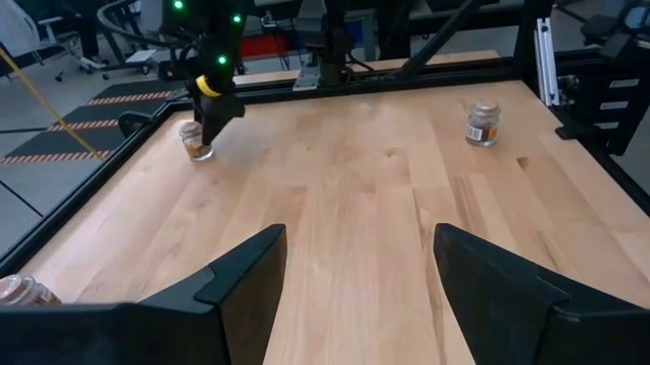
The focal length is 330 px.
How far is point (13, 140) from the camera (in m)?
2.973
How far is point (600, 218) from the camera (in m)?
0.345
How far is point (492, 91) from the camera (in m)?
0.601
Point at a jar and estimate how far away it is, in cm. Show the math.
Location: (199, 151)
Edge pixels: (186, 123), (204, 159)
Size in pixels = sqrt((204 - 186)^2 + (159 - 123)^2) = 40 px
Actual size ≈ 6.5 cm
Distance from the camera = focal length * actual size / size in pixels = 330 * 6.5 / 40 = 53.6 cm
